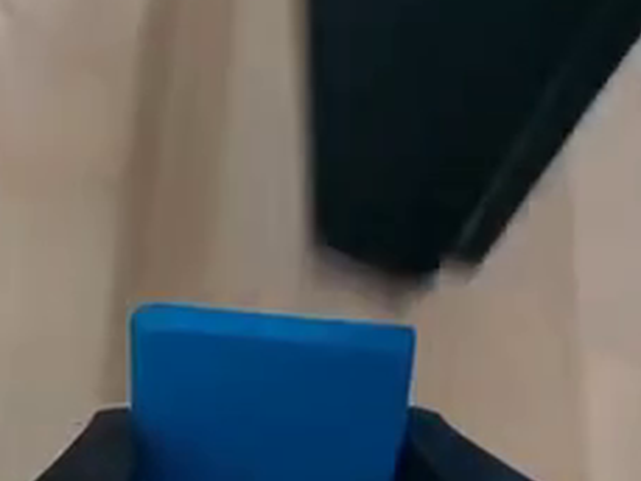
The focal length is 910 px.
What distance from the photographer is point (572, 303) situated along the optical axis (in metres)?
0.271

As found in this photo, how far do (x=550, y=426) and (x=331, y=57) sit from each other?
0.187 metres

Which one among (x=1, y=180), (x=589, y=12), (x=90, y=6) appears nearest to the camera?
(x=589, y=12)

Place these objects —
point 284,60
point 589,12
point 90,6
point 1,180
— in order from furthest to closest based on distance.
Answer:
point 284,60 > point 90,6 > point 1,180 > point 589,12

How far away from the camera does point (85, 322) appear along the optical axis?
0.610 ft

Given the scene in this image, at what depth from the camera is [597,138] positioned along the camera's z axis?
305 millimetres

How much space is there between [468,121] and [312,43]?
0.051ft

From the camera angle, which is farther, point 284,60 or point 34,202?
point 284,60

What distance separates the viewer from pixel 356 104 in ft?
0.280

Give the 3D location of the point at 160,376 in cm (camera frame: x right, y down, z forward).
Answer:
(-1.7, 1.4, 9.4)

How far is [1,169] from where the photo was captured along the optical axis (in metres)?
0.187

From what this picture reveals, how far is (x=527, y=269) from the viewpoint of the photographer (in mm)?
266

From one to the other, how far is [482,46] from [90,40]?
15.0cm

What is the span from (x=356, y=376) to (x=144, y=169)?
0.411 feet

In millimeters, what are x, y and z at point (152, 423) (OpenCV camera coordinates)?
(-18, 20, 95)

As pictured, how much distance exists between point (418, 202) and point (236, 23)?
16.4cm

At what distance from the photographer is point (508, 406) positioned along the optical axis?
0.244 meters

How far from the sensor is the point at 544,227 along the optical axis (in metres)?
0.276

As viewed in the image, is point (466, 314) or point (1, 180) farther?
point (466, 314)

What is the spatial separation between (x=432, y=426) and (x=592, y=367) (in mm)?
176

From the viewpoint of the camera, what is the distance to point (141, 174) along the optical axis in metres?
0.206

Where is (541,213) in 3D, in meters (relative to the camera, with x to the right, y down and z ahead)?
(0.063, -0.007, 0.277)

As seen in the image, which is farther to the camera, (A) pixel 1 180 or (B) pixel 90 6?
(B) pixel 90 6
